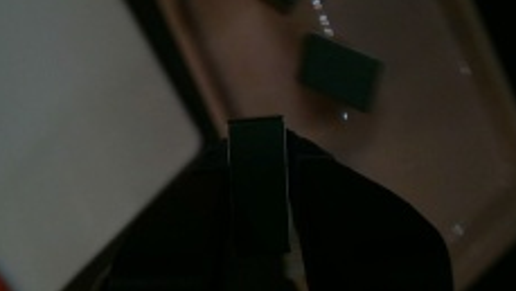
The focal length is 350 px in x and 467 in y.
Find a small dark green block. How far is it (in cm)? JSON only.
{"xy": [348, 75], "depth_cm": 17.0}
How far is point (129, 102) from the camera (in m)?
0.215
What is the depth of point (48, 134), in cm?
21.8
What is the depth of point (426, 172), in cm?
20.8
